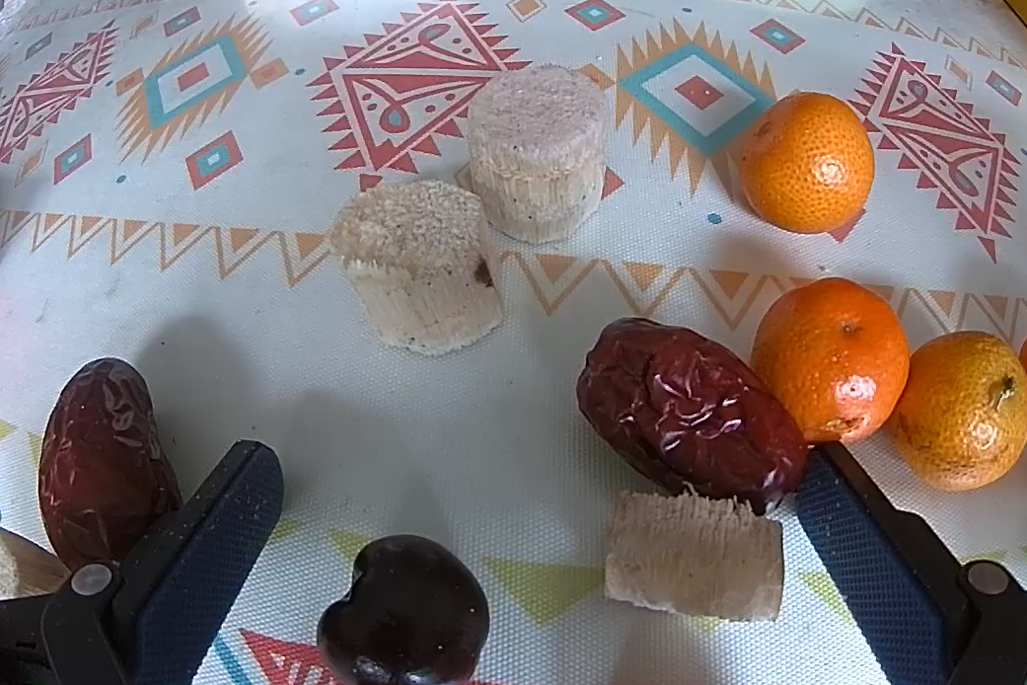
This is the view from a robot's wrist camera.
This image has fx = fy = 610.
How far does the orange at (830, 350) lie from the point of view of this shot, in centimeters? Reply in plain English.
In camera coordinates, the orange at (830, 350) has a depth of 10.0 centimeters.
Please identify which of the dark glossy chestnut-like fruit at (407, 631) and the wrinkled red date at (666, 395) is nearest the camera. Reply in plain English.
In the comparison between the dark glossy chestnut-like fruit at (407, 631) and the wrinkled red date at (666, 395), the closer to the camera is the dark glossy chestnut-like fruit.
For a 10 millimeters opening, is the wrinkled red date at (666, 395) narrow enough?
Nope.
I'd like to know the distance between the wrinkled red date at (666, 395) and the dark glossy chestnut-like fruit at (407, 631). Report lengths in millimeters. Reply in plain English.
Measured point to point, the wrinkled red date at (666, 395) and the dark glossy chestnut-like fruit at (407, 631) are 57 millimeters apart.
